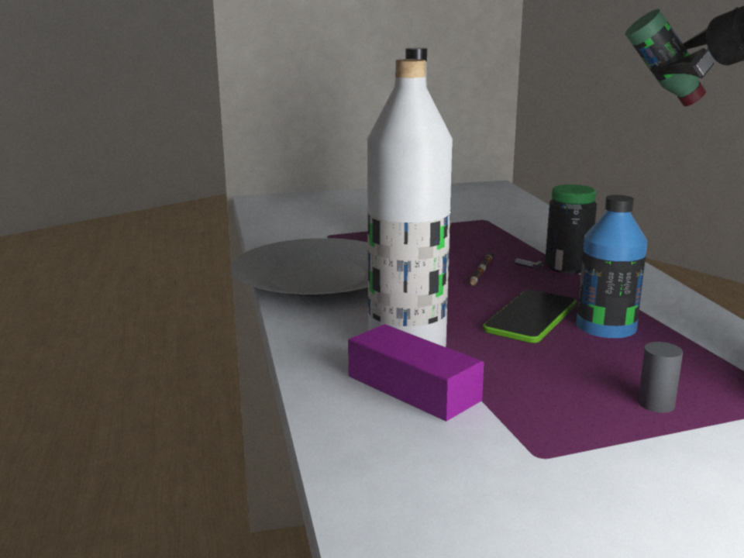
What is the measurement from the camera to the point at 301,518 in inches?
71.95

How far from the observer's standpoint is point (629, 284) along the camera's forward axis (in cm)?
88.9

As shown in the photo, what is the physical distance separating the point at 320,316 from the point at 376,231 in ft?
0.621

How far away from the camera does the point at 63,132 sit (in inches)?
159.73

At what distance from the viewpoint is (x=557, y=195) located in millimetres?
1087

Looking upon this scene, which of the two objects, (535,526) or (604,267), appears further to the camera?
(604,267)

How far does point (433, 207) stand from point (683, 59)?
345 millimetres

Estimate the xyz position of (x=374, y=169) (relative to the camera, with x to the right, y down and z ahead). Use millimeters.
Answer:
(3, -112, 805)

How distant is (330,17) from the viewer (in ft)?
4.814

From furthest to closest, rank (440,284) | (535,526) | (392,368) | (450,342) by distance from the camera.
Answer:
(450,342)
(440,284)
(392,368)
(535,526)

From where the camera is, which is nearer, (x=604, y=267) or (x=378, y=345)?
(x=378, y=345)

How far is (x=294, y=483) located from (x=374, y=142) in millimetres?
1176

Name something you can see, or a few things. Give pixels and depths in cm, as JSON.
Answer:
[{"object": "bottle", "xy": [612, 272], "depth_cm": 88.4}, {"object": "cylinder", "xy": [659, 377], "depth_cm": 73.9}]

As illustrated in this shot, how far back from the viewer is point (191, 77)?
174.94 inches

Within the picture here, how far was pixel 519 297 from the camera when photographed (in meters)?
1.009

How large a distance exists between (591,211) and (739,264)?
2.540 m

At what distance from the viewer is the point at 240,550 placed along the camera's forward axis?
175.3 cm

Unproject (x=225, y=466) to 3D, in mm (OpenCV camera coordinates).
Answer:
(-383, 488, 2063)
